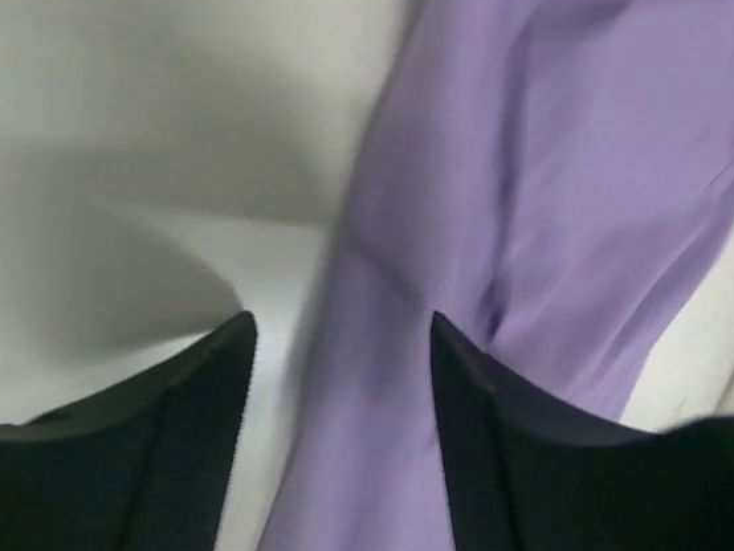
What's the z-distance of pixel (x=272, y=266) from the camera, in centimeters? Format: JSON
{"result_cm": 15.1}

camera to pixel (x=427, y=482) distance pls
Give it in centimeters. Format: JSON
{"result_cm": 25.1}

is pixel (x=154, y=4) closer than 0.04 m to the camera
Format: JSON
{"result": false}

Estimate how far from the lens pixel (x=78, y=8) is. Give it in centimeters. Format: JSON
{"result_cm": 9.9}

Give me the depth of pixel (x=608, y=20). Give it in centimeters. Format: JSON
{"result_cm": 18.7}

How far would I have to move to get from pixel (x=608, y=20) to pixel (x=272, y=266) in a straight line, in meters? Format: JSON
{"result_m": 0.151}

